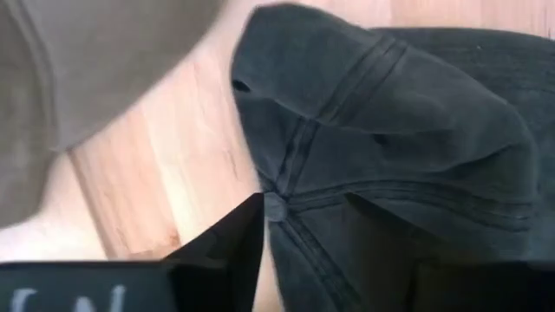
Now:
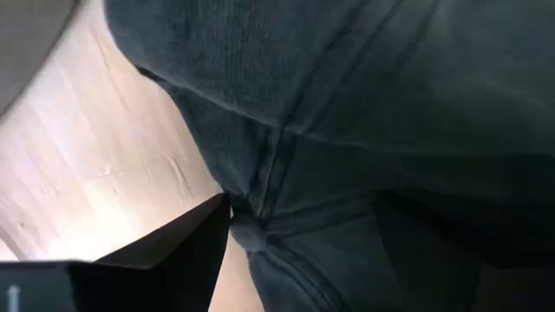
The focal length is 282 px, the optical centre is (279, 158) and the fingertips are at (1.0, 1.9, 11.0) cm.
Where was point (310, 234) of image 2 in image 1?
[316, 210]
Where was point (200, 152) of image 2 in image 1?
[248, 149]
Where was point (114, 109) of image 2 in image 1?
[195, 113]
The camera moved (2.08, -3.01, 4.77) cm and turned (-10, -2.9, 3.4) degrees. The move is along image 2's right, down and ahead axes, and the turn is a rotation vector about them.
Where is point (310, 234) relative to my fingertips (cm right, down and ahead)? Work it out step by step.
Same point in image 1: (316, 210)
Lens distortion: small
Without the rotation = (316, 210) rotated by (10, 2.9, -3.4) degrees = (331, 158)
Parallax in y = 158 - 234 = -76 px
Pixels from centre = 158 - 158 = 0 px
Depth = (focal length * move down - pixels from centre * move ahead) / parallax = (282 * (-3.01) - 0 * 4.77) / (-76) = (-848.82 - 0) / (-76) = -848.82 / (-76) = 11.2 cm
Right of the camera = (x - centre x) * depth / focal length = (310 - 279) * 11.2 / 282 = 1.2 cm
Down from the camera = (y - centre y) * depth / focal length = (234 - 158) * 11.2 / 282 = 3.0 cm
From the fingertips = (right, down, depth) - fingertips = (1.2, 3.0, 11.2) - (1.0, 1.9, 11.0) = (0.2, 1.1, 0.2) cm
Would the fingertips close on that exact spot? maybe
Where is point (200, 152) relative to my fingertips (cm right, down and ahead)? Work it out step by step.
Same point in image 1: (248, 149)
Lens distortion: small
Without the rotation = (248, 149) rotated by (10, 2.9, -3.4) degrees = (260, 101)
Parallax in x = 260 - 200 = 60 px
Pixels from centre = 260 - 279 = -19 px
Depth = (focal length * move right - pixels from centre * move ahead) / parallax = (282 * 2.08 - (-19) * 4.77) / 60 = (586.56 - (-90.63)) / 60 = 677.19 / 60 = 11.3 cm
Right of the camera = (x - centre x) * depth / focal length = (200 - 279) * 11.3 / 282 = -3.2 cm
Down from the camera = (y - centre y) * depth / focal length = (152 - 158) * 11.3 / 282 = -0.2 cm
From the fingertips = (right, down, depth) - fingertips = (-3.2, -0.2, 11.3) - (1.0, 1.9, 11.0) = (-4.2, -2.1, 0.3) cm
Would the fingertips close on that exact spot? no
